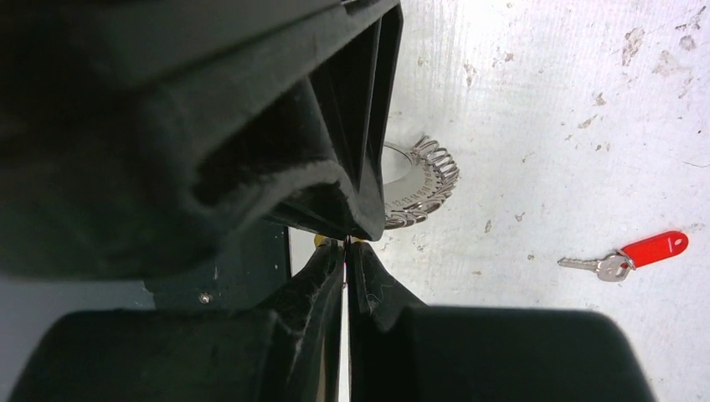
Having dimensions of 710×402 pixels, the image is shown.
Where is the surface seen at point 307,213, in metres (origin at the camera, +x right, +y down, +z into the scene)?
(-0.011, 0.003, 0.093)

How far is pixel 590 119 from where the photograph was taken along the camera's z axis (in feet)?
0.802

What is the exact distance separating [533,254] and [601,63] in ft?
0.468

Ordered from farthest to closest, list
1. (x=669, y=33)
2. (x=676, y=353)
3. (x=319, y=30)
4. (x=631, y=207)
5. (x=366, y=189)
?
(x=676, y=353) → (x=631, y=207) → (x=669, y=33) → (x=366, y=189) → (x=319, y=30)

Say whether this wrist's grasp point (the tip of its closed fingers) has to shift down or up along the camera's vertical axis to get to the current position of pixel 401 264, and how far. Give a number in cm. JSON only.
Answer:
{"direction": "down", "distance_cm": 3.4}

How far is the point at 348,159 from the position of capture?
0.322 ft

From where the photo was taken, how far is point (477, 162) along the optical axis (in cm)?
26.3

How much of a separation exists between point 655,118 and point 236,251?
324 millimetres

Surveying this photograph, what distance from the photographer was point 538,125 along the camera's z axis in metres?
0.249

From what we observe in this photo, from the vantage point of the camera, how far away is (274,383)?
4.7cm

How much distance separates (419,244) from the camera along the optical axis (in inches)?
11.45

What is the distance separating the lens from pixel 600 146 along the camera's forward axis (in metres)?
0.251

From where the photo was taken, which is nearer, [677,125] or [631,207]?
[677,125]

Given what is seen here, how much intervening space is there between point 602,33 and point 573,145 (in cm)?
7.2

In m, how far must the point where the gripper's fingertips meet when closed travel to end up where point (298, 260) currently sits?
0.167

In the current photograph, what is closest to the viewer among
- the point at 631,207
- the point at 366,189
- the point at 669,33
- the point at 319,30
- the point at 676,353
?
the point at 319,30

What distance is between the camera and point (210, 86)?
1.37 inches

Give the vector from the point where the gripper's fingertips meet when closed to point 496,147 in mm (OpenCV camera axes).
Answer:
(105, -55, 108)

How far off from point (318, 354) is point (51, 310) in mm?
407

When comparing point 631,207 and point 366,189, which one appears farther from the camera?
point 631,207

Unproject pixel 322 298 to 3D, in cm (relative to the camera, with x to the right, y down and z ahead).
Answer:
(-0.7, 2.3, 8.6)

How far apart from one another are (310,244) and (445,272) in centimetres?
11.3

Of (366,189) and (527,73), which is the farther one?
(527,73)

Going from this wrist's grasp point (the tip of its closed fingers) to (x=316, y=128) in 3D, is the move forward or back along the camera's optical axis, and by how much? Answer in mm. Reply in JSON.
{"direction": "back", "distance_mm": 92}

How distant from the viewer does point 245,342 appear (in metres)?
0.036

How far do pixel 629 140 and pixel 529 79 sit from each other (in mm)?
84

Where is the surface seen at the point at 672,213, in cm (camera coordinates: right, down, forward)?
(23.6, 0.9, 26.5)
